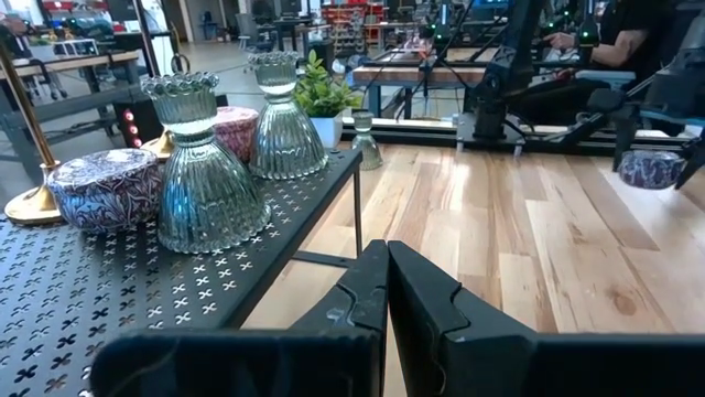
Input: Estimate the true distance between point [404, 331] and the holder at [650, 168]. Report lengths in mm. Number only.
Output: 527
Input: How far is point [388, 84] to point [684, 99] (mm)? Number only.
Output: 1494
Input: What depth does the camera see the holder at [650, 168] at (mm)? Number only.
Output: 453
Input: Where along the depth axis is point [175, 30], counting from the camera (mm)? Number only.
Output: 4568
Input: Please tell me the depth of point [431, 312] as seen from the camera. Report lengths in mm. Number only.
Output: 64
Input: what is distance of point [404, 331] to the camera
Report lengths in mm. Number only.
Output: 82
